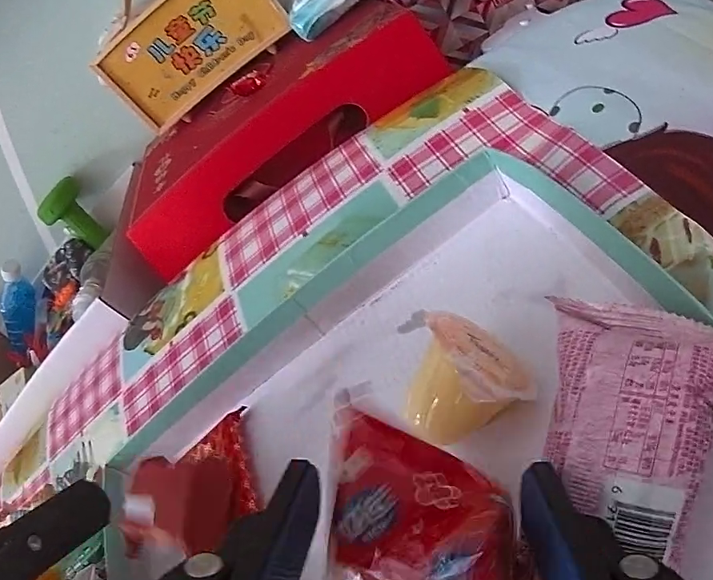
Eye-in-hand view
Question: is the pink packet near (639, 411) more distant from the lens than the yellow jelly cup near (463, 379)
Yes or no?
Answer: No.

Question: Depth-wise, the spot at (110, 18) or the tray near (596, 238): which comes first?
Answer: Should be the tray near (596, 238).

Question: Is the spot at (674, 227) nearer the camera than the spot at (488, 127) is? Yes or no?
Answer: Yes.

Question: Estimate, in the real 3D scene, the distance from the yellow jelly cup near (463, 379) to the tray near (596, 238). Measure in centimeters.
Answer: Looks like 7.7 cm.

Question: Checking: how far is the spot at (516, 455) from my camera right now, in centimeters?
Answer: It's roughly 15.9 cm from the lens.

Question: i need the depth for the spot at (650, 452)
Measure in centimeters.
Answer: 9.7 cm or so.

